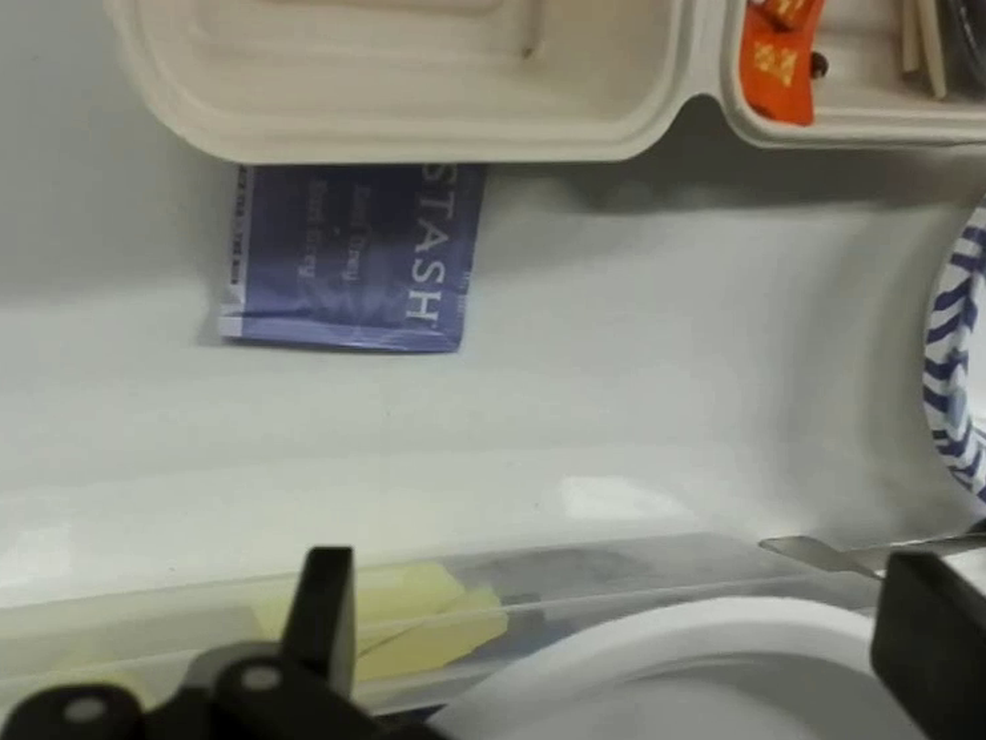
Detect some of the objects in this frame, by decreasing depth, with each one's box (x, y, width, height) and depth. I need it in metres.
yellow block: [253, 563, 213, 88], 0.318 m
purple tea packet: [220, 164, 267, 189], 0.291 m
orange packet: [740, 0, 82, 125], 0.288 m

